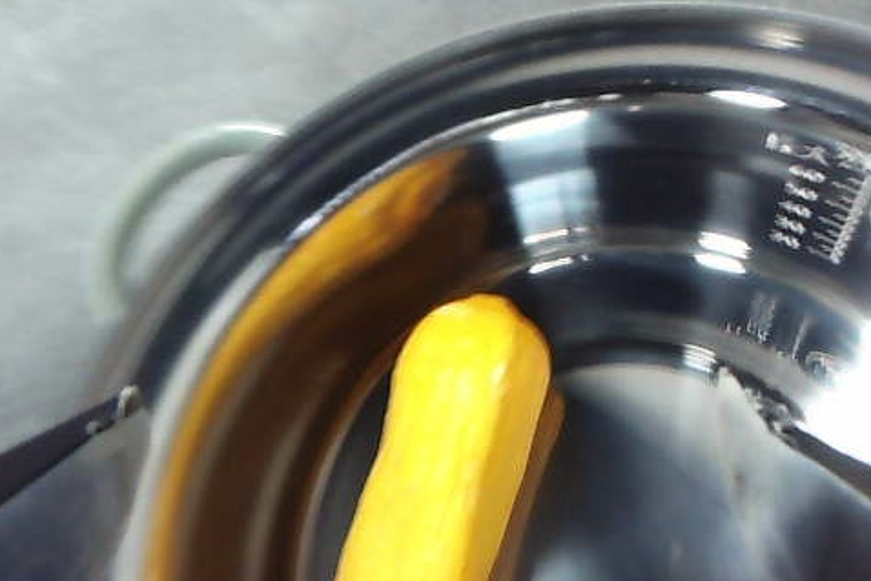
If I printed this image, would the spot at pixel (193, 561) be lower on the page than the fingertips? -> yes
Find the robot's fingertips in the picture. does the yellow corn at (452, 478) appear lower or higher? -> lower
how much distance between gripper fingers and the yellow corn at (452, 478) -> 83 mm
